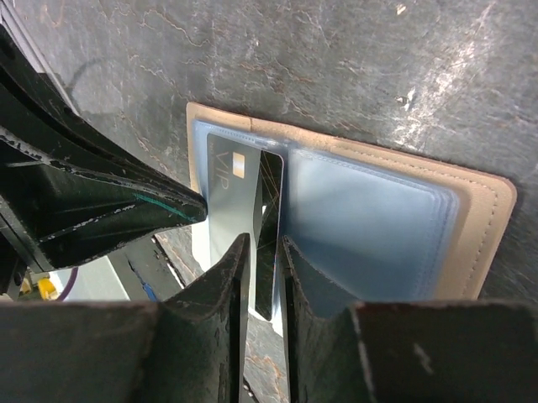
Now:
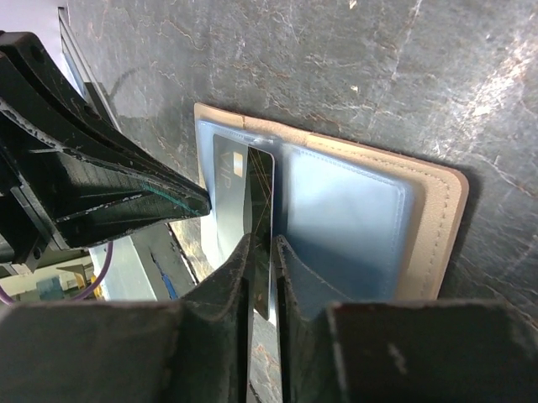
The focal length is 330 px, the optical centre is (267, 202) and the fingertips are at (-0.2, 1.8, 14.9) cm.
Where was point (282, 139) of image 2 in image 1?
[297, 143]
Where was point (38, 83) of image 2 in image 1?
[12, 84]
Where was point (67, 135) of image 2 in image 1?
[53, 145]
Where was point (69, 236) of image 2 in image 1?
[53, 256]
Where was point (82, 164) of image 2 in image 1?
[69, 176]
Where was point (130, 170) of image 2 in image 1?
[124, 179]
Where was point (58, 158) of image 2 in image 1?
[41, 170]
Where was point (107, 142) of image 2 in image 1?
[94, 149]
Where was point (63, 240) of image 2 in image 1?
[47, 261]
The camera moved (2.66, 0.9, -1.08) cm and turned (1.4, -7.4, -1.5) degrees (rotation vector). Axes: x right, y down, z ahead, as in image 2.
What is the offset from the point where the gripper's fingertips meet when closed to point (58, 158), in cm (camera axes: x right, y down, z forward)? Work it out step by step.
Match in image 1: (41, 170)
Lens distortion: small
Corrected for the turn = (41, 170) rotated by (-1.4, 7.4, 1.5) degrees = (100, 175)
Disparity in x = 100 - 58 = 42 px
Pixels from centre = 100 - 267 = -167 px
Depth = (focal length × move right - pixels from centre × move ahead) / disparity = (330 × 2.66 - (-167) × (-1.08)) / 42 = (877.8 - 180.36) / 42 = 697.44 / 42 = 16.6 cm
Right of the camera = (x - centre x) × depth / focal length = (58 - 267) × 16.6 / 330 = -10.5 cm
Down from the camera = (y - centre y) × depth / focal length = (158 - 202) × 16.6 / 330 = -2.2 cm
Offset = (right, down, depth) - fingertips = (-10.5, -2.2, 16.6) - (-0.2, 1.8, 14.9) = (-10.3, -4.0, 1.7) cm
Is that point where the fingertips would close? no
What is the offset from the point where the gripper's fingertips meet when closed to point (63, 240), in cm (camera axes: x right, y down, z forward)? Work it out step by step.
Match in image 1: (47, 261)
Lens distortion: small
Corrected for the turn = (47, 261) rotated by (-1.4, 7.4, 1.5) degrees = (102, 260)
Disparity in x = 102 - 63 = 39 px
Pixels from centre = 102 - 267 = -165 px
Depth = (focal length × move right - pixels from centre × move ahead) / disparity = (330 × 2.66 - (-165) × (-1.08)) / 39 = (877.8 - 178.2) / 39 = 699.6 / 39 = 17.9 cm
Right of the camera = (x - centre x) × depth / focal length = (63 - 267) × 17.9 / 330 = -11.1 cm
Down from the camera = (y - centre y) × depth / focal length = (240 - 202) × 17.9 / 330 = 2.1 cm
Offset = (right, down, depth) - fingertips = (-11.1, 2.1, 17.9) - (-0.2, 1.8, 14.9) = (-10.9, 0.3, 3.0) cm
Is that point where the fingertips would close? no
